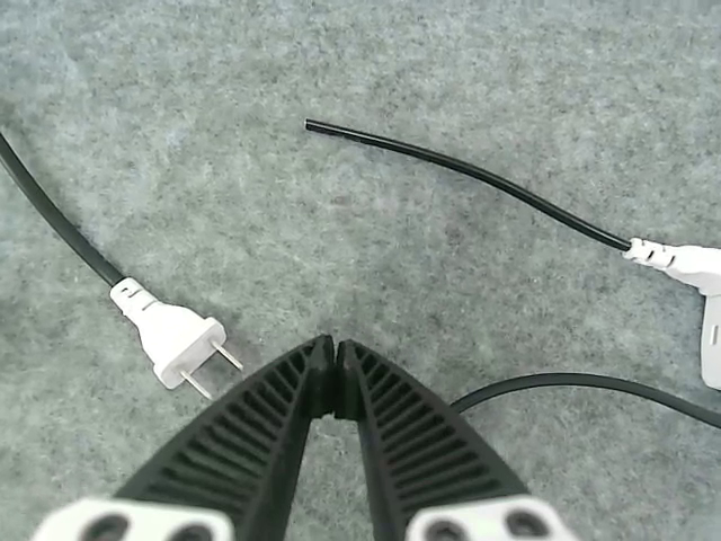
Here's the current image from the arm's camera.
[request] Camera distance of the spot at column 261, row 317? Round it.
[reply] 0.18 m
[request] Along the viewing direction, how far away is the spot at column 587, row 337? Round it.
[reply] 0.19 m
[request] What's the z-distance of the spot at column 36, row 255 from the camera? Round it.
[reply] 0.18 m
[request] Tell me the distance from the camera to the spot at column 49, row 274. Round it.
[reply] 0.18 m
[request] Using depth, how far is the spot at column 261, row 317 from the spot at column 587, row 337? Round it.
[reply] 0.12 m
